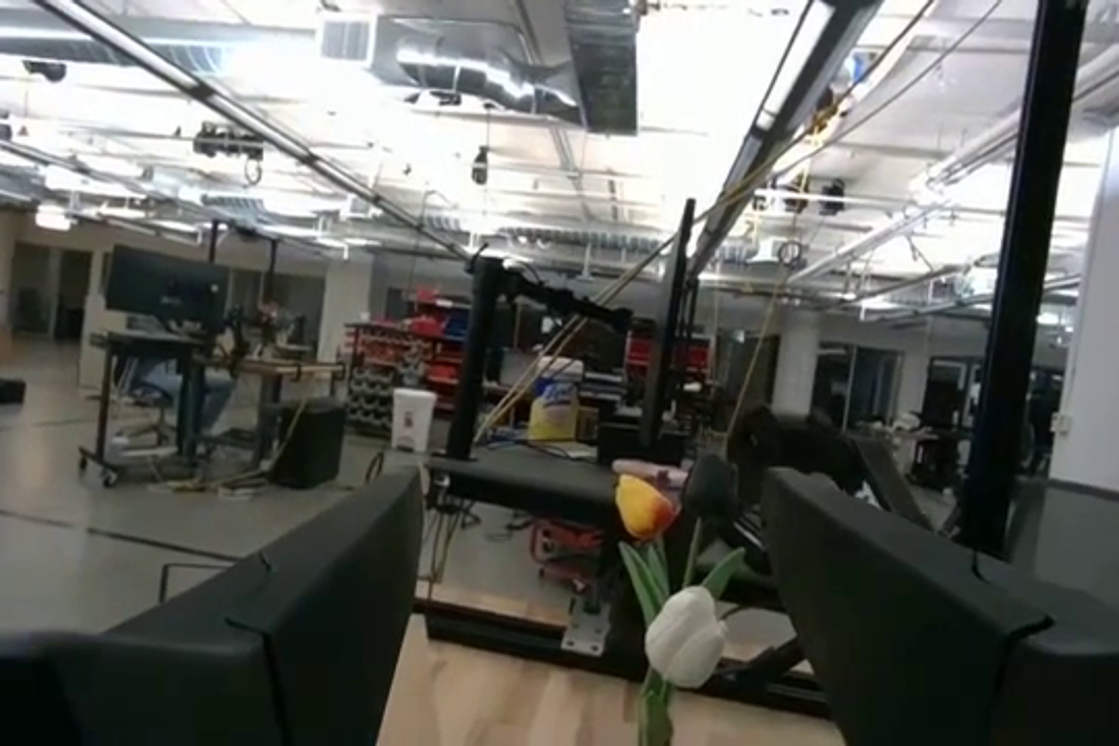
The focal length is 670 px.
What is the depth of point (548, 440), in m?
1.460
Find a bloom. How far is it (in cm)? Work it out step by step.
Position in the image: (645, 506)
Edge pixels: (618, 485), (662, 529)
Size in the image = √((662 − 618)² + (529 − 485)²) = 62 px
Physical size ≈ 4.1 cm
Depth = focal length × physical size / size in the image = 670 × 4.1 / 62 = 44.3 cm
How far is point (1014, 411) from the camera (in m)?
0.683
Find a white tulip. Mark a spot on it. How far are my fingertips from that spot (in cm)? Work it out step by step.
Where the fingertips would meet: at (596, 497), depth ≈ 11.0 cm
White tulip: at (686, 630), depth ≈ 31.1 cm
Ahead = object depth − fingertip depth = 31.1 − 11.0 = 20.1 cm
Right of the fingertips ≈ 6.1 cm
Down from the fingertips ≈ 9.8 cm
Distance = √(ahead² + right² + down²) = √(20.1² + 6.1² + 9.8²) = 23.2 cm
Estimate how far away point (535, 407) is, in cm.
146.3
